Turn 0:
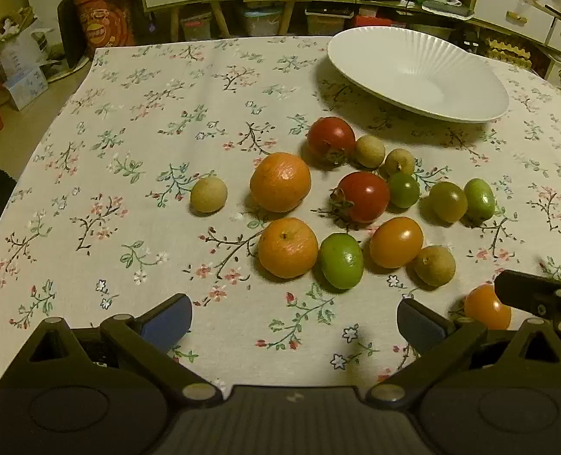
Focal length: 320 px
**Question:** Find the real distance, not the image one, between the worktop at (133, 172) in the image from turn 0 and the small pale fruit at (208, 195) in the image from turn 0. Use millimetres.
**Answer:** 91 mm

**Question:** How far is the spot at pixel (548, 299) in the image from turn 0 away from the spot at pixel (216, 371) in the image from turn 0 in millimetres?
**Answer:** 176 mm

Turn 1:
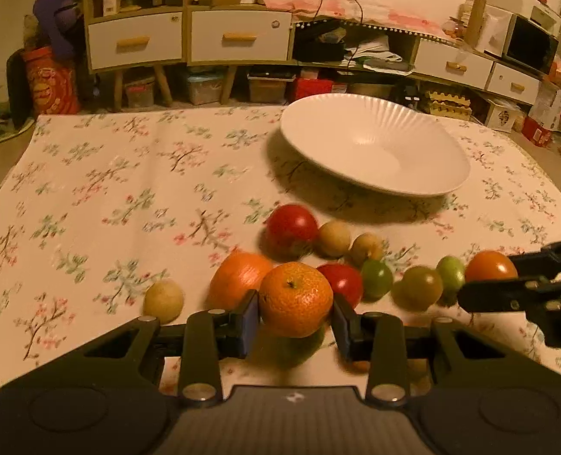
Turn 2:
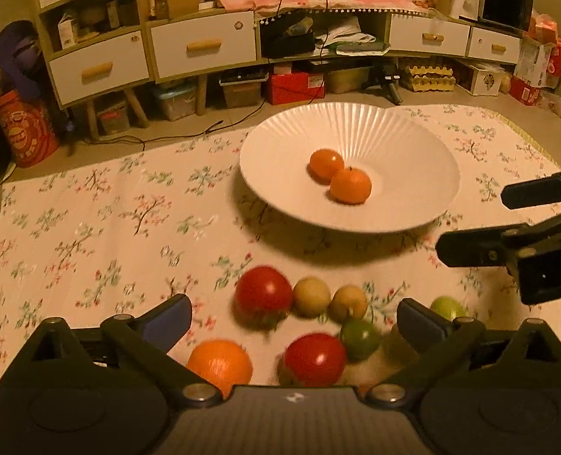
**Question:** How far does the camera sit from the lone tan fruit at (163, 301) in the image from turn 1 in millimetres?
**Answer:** 184 mm

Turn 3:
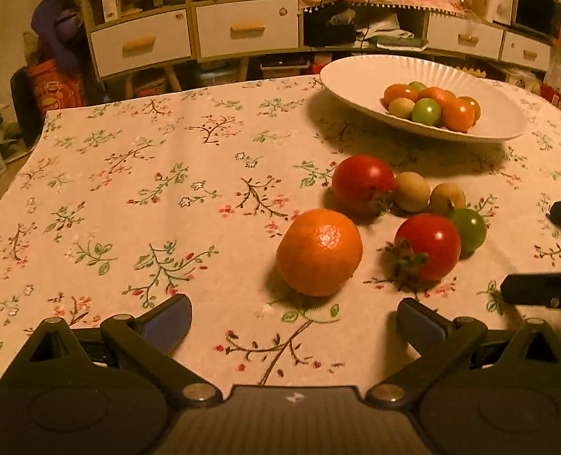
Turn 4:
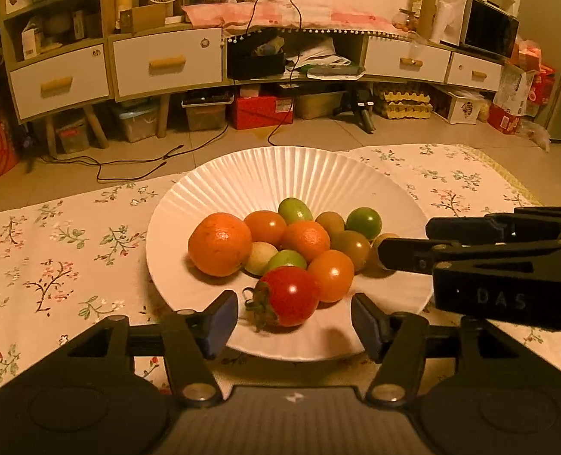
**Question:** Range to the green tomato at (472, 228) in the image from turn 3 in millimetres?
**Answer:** 161 mm

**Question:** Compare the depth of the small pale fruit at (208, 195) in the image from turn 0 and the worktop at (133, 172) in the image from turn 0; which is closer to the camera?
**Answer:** the small pale fruit

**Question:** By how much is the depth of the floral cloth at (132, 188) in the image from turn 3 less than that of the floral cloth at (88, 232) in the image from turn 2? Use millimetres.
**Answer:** 58 mm

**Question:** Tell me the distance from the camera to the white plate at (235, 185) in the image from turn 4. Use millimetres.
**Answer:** 278 mm

